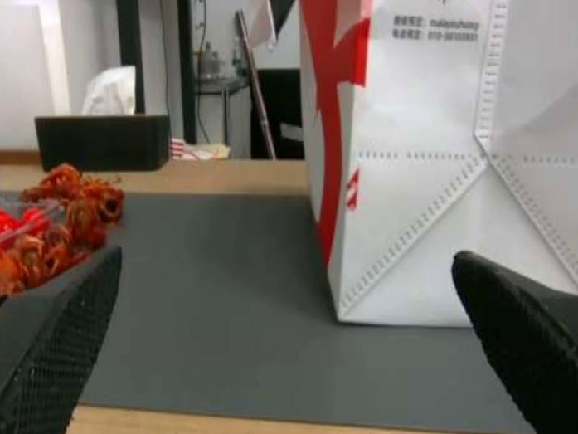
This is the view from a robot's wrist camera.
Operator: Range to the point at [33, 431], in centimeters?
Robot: Depth: 7.0 cm.
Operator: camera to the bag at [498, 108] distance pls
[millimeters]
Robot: The camera is 268 mm from the bag at [498, 108].
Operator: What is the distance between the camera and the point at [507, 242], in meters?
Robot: About 0.283 m from the camera.
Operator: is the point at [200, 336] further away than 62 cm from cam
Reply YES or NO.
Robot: NO.
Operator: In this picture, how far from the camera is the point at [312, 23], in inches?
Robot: Depth: 13.6 in.
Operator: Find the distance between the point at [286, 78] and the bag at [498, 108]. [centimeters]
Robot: Looks like 259.4 cm.
